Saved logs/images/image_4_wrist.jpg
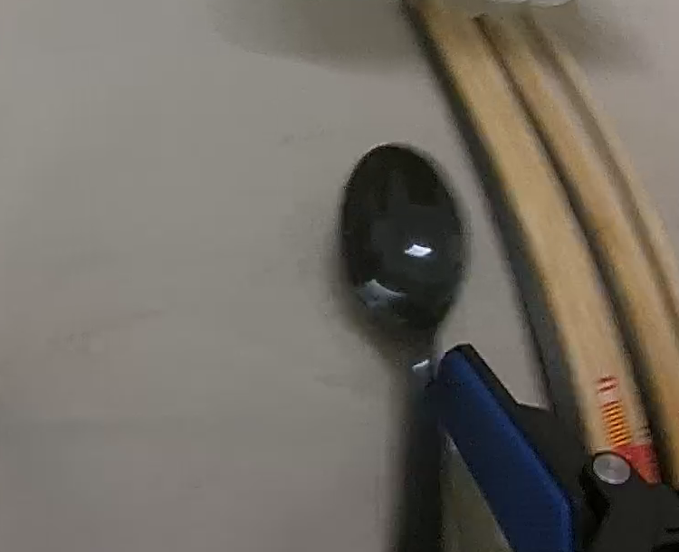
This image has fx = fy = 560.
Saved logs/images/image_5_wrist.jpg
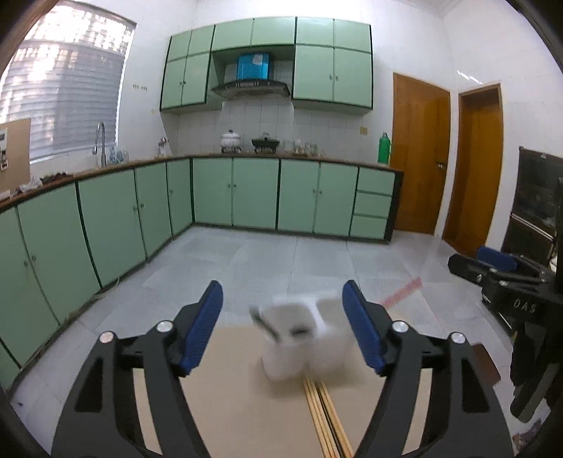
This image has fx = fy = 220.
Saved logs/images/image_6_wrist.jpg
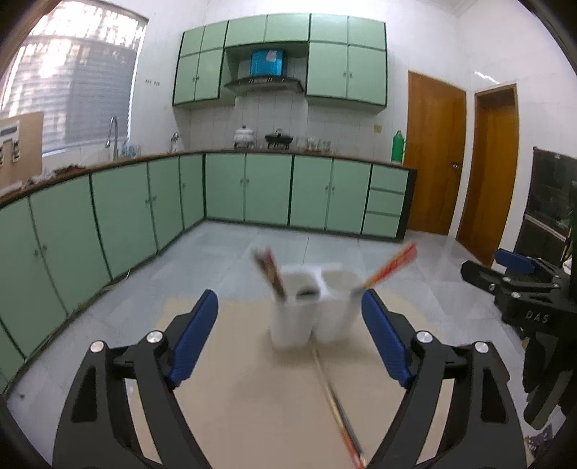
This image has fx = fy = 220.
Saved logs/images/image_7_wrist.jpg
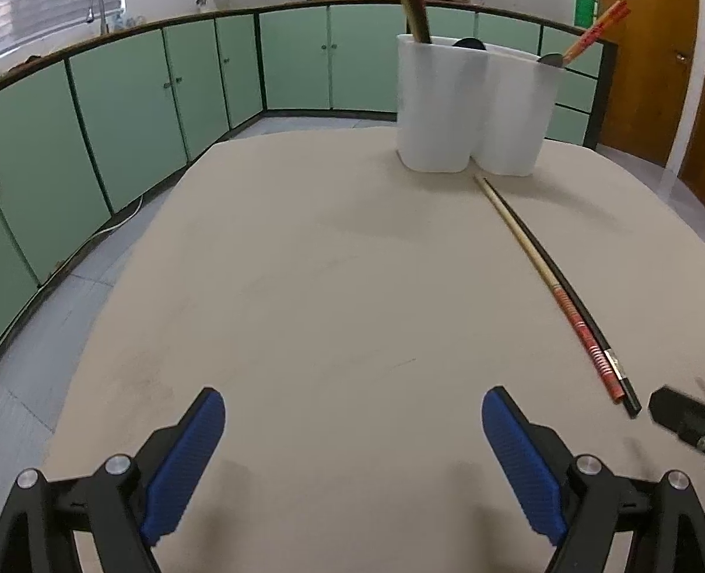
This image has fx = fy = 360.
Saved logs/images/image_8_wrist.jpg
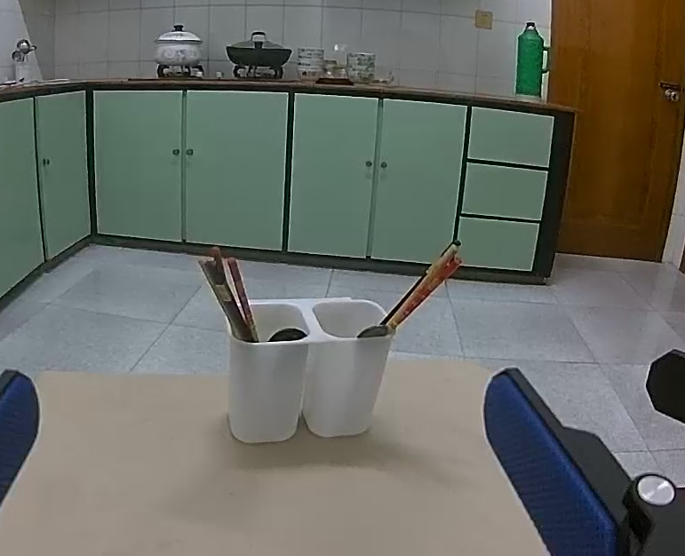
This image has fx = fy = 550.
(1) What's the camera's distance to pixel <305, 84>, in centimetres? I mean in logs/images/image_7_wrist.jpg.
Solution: Roughly 197.9 centimetres.
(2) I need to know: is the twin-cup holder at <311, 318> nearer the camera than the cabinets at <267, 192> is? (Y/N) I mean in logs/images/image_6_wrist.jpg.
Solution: Y.
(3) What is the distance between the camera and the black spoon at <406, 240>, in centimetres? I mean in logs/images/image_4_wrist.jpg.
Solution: Roughly 12.5 centimetres.
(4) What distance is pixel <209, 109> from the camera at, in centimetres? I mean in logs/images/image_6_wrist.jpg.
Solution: Roughly 236.7 centimetres.
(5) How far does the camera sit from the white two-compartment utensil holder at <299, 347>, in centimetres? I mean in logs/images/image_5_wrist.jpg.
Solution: Roughly 24.8 centimetres.
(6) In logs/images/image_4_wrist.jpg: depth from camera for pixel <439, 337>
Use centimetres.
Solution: Roughly 13.6 centimetres.
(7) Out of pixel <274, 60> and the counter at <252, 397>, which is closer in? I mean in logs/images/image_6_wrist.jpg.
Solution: The counter at <252, 397>.
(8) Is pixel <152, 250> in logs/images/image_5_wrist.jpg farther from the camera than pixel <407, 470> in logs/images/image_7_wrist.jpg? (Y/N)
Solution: Y.
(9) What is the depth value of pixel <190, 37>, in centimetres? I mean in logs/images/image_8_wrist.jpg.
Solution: Roughly 228.7 centimetres.
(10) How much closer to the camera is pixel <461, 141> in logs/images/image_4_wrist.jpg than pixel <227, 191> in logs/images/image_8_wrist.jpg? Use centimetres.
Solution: 213.8 centimetres.
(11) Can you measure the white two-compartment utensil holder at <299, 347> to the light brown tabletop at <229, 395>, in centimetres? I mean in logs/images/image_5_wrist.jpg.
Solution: Roughly 14.7 centimetres.
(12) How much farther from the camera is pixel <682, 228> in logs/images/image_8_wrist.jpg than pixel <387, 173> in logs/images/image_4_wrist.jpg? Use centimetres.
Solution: 253.9 centimetres.
